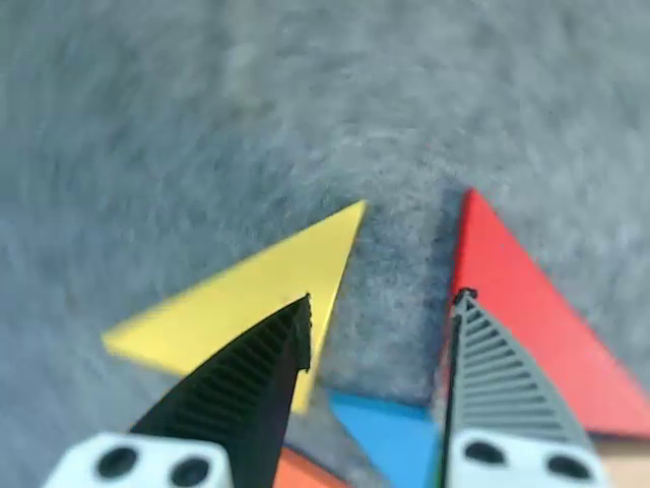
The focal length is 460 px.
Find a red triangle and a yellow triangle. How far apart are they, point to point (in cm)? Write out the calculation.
Red triangle: pixel (518, 306), depth ≈ 12.9 cm
Yellow triangle: pixel (245, 295), depth ≈ 13.9 cm
Offset in the image plane ≈ 7.8 cm
Depth offset = 13.9 - 12.9 = 1.0 cm
Distance = √(offset in the image plane² + depth offset²) = √(7.8² + 1.0²) = 7.9 cm
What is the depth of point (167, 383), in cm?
15.5
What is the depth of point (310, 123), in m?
0.138
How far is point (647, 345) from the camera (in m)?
0.136
